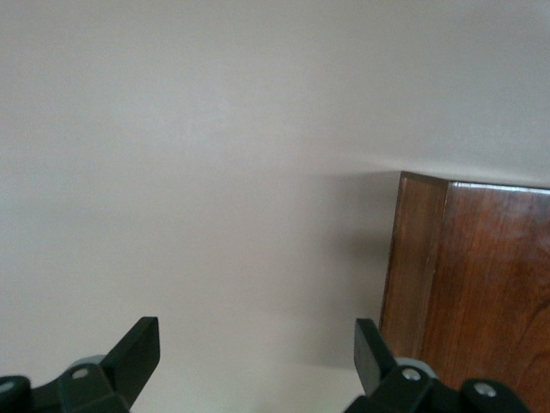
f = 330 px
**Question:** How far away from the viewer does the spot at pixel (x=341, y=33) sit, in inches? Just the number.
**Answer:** 22.6

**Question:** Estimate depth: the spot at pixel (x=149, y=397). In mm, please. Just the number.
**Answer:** 733

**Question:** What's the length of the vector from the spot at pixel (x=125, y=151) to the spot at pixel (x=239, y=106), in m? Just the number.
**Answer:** 0.242

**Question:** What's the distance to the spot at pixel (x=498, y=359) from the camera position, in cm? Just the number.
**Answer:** 42.4

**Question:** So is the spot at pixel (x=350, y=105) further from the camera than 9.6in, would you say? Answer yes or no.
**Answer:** Yes

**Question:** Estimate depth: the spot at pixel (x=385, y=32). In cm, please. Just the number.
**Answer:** 56.8

